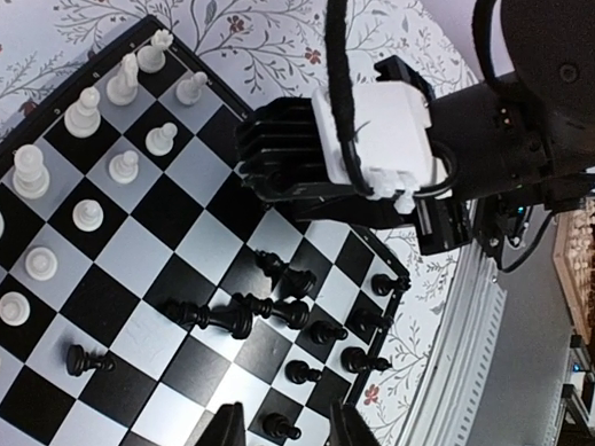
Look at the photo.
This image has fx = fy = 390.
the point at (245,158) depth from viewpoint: 0.139 meters
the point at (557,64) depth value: 0.080 meters
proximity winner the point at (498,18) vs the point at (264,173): the point at (264,173)
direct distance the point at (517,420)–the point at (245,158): 0.569 meters
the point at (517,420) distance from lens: 0.466 meters
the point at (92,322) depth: 0.171 meters
